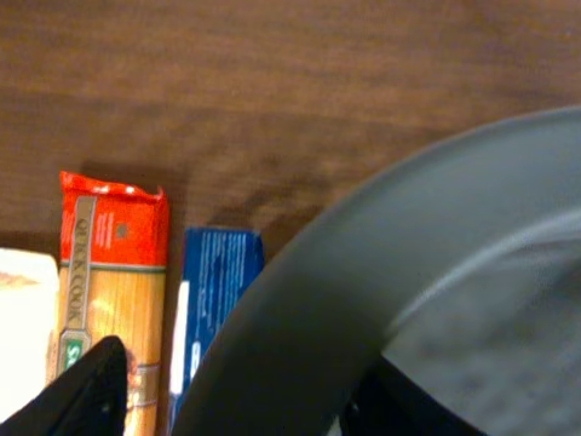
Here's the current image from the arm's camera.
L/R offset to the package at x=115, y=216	Left: 4 inches.
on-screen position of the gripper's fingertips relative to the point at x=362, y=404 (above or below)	Above.
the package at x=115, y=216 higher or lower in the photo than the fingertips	Higher.
